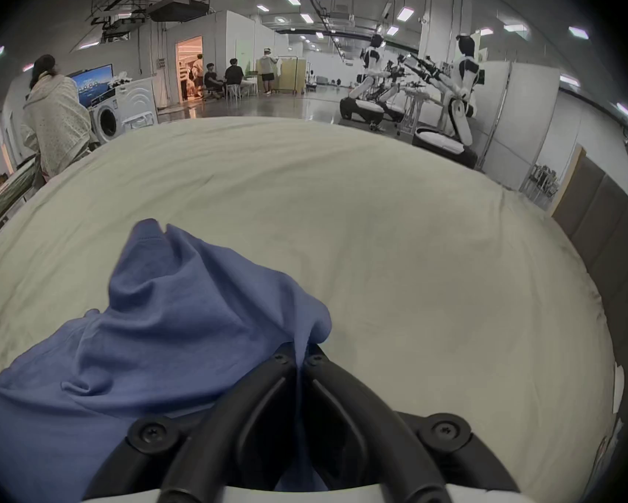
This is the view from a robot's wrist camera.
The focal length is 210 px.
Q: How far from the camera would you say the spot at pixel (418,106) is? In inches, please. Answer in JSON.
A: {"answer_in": 103.4}
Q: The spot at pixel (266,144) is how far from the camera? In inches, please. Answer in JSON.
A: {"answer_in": 14.8}
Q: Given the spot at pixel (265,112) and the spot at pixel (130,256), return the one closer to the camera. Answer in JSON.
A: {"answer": "spot at pixel (130,256)"}
